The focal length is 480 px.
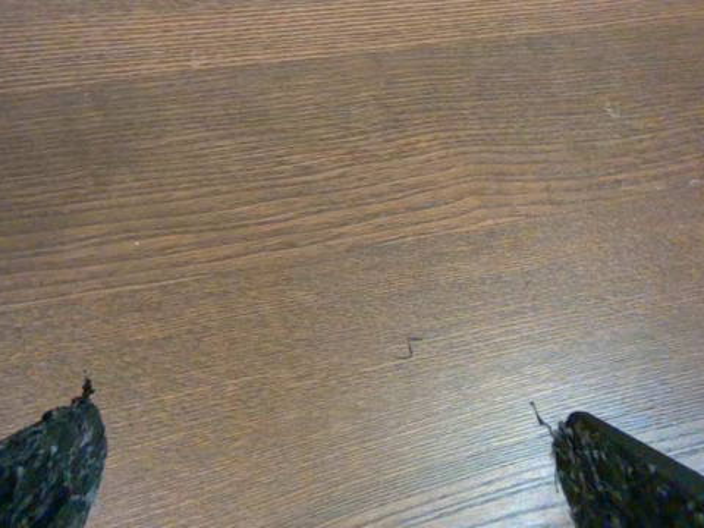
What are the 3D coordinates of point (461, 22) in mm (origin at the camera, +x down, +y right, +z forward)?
(-140, 63, 277)

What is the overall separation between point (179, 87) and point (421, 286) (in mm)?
163

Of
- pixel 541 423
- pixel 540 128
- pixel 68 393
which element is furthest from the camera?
pixel 540 128

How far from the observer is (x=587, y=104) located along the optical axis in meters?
0.286

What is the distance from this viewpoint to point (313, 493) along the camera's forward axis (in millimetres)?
229

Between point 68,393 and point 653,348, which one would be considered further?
point 653,348

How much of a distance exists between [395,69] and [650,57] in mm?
166

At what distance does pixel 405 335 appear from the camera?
247 millimetres

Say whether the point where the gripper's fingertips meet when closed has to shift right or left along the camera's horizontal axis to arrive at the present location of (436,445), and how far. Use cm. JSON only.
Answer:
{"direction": "right", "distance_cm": 4.6}

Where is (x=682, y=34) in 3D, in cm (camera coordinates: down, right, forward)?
(-14.6, 21.0, 30.5)

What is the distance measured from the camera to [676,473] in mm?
71

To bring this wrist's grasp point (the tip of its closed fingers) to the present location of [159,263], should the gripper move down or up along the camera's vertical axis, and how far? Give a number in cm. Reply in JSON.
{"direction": "up", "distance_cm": 3.4}

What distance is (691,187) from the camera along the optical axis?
0.956 feet

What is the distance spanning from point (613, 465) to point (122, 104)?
25.1 centimetres

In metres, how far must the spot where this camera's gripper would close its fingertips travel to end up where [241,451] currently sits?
0.150

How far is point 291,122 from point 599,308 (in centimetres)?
19.9

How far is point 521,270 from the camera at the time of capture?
0.866 feet

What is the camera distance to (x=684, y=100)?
0.299 meters

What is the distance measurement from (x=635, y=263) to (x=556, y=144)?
0.083m

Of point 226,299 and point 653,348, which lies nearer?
point 226,299

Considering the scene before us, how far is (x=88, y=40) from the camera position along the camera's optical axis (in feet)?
0.778

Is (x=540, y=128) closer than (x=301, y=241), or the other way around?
(x=301, y=241)

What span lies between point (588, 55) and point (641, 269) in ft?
0.435

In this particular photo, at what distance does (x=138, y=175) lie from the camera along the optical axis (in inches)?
9.19

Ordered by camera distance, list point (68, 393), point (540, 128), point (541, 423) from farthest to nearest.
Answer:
point (540, 128) > point (541, 423) > point (68, 393)

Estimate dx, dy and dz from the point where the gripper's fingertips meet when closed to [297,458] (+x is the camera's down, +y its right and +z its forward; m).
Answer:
(0.060, -0.024, 0.134)

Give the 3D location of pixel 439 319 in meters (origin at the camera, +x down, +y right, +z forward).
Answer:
(0.029, 0.046, 0.252)
